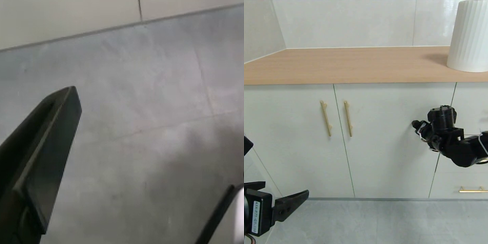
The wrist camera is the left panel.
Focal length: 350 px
Tell me the distance between the camera and the grey tiled floor at 162,55. (in mm)

765 millimeters

What's the distance from my viewpoint to pixel 224,41 in mm?

760 millimeters

Quick one: depth of pixel 201,193 in mm?

734 millimeters

I need to know which of pixel 77,30 and pixel 85,146 is farther from the camera.

pixel 85,146

Roughly how far is the grey tiled floor at 162,55 from pixel 204,96 in the actual scene in mm?

133 millimeters

How far away from the viewer does pixel 143,110 sit in mm?

763 millimeters

In this picture, how far from the camera is pixel 108,104 in mm?

768 millimeters

So is pixel 204,96 further from the camera than 1000 millimeters, would you say? True or false?

false

